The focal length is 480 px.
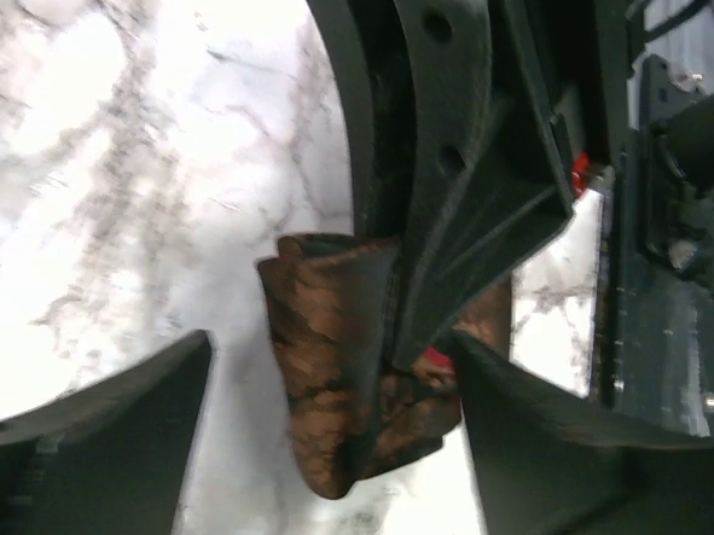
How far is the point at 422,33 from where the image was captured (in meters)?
0.100

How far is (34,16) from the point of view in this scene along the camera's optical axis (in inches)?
7.72

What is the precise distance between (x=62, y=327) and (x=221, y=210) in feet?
0.249

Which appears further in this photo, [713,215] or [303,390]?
[713,215]

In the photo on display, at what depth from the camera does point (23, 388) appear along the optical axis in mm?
154

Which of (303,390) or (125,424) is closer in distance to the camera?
(125,424)

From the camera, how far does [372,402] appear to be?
144mm

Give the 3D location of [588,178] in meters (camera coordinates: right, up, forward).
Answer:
(0.072, 0.028, 0.147)

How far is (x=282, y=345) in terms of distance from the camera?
0.134 meters

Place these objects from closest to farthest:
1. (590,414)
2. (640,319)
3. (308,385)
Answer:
(590,414) < (308,385) < (640,319)

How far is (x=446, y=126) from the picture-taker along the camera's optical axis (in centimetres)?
11.1

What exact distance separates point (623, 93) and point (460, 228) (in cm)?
5.5

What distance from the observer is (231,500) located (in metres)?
0.169

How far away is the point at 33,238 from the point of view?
0.169 metres

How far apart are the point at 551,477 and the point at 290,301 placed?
2.99 inches

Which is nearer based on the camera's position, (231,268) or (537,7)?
(537,7)

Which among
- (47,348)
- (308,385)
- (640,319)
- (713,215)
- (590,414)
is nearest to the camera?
(590,414)

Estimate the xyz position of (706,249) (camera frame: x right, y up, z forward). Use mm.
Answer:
(248, 13, 336)

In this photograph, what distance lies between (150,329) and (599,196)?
0.292 meters

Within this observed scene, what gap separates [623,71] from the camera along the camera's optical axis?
0.118 m

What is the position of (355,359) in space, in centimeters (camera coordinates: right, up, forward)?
(0.0, -2.6, 13.3)

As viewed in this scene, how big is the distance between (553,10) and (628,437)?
0.282ft

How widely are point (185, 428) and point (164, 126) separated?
0.452ft
